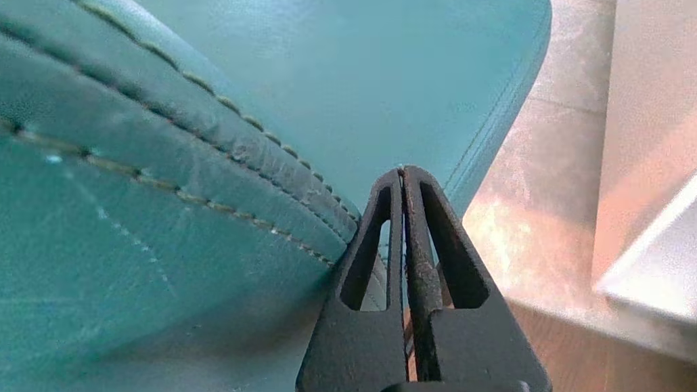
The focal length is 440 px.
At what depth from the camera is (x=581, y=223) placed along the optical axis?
2.976 ft

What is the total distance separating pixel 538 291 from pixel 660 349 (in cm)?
21.5

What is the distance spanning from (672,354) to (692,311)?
117mm

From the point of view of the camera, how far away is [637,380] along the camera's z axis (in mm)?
705

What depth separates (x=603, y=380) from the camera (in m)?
0.711

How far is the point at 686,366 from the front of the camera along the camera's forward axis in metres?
0.705

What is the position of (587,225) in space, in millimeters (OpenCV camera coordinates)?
(505, 63, 901)

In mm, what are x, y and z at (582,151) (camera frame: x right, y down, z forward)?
(561, -107, 1019)

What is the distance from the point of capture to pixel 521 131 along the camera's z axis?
3.500 ft

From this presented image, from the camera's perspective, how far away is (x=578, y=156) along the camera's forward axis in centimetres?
101.8

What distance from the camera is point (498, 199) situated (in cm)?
97.0

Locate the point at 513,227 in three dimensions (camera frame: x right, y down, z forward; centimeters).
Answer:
(35.4, 6.6, 92.0)

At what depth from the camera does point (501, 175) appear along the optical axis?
3.302 ft

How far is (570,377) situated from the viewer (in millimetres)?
721
